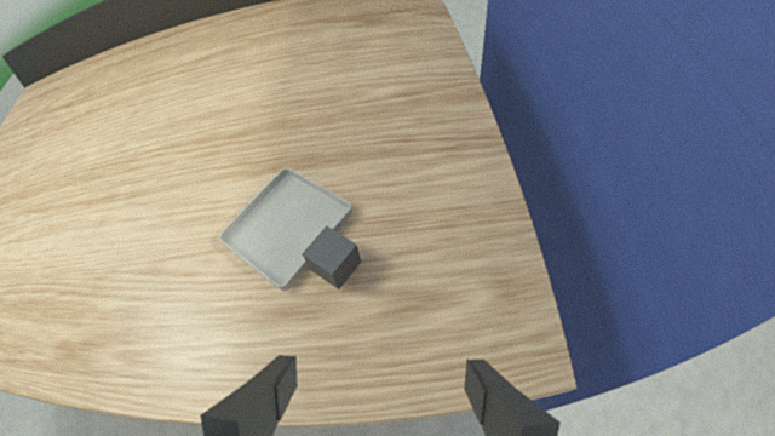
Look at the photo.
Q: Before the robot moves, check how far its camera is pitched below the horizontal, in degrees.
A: 57
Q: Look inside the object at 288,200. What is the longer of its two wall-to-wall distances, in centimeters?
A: 14.6
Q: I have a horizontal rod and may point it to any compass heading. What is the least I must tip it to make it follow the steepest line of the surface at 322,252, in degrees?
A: 0
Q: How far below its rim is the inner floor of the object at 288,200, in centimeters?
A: 1.4
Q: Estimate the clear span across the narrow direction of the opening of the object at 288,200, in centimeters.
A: 13.1
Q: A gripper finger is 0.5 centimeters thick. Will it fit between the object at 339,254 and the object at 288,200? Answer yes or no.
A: yes
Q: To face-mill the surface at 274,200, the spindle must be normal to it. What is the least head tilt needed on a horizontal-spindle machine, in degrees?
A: 90
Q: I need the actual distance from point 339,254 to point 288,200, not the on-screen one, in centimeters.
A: 15.4
